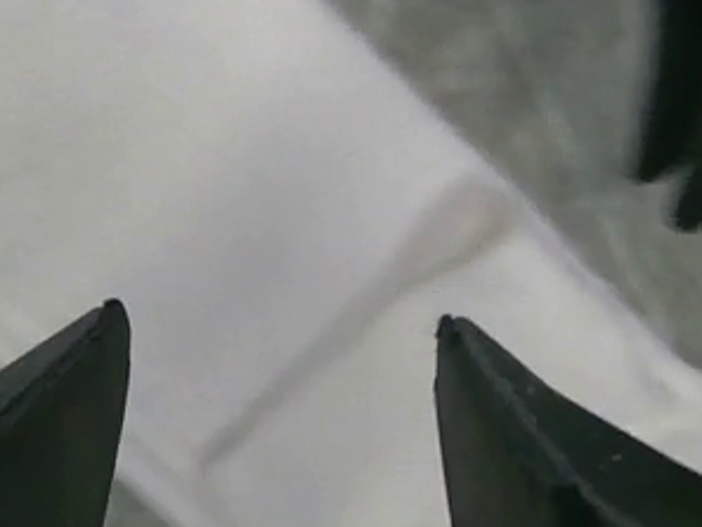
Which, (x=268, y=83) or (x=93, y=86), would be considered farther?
(x=268, y=83)

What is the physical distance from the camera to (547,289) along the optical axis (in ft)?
1.422

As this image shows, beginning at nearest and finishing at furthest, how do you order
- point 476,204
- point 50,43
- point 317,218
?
1. point 50,43
2. point 317,218
3. point 476,204

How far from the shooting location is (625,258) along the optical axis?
463 millimetres

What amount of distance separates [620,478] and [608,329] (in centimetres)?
34.9

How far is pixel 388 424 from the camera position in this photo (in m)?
0.406

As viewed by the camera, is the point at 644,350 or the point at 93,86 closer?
the point at 93,86

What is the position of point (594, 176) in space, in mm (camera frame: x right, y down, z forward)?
(121, -44, 463)

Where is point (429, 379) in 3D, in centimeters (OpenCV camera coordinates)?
(3.4, 5.1, 41.5)

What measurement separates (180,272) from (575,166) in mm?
205

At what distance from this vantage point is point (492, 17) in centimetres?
45.4

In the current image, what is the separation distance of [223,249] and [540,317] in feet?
0.480

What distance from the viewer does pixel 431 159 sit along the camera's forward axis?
429mm

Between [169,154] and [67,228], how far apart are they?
0.168ft

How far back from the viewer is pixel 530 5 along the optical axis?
0.463 meters

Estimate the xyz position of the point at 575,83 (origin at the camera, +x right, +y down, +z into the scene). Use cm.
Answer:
(11.3, -9.1, 46.6)

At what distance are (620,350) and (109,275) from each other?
0.226 metres

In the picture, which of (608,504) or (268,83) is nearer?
(608,504)

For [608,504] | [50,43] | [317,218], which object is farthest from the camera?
[317,218]

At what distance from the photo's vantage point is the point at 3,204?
1.168ft

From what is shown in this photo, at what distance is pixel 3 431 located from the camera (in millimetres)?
92

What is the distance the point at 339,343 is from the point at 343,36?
14.0 cm

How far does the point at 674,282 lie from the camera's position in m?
0.473
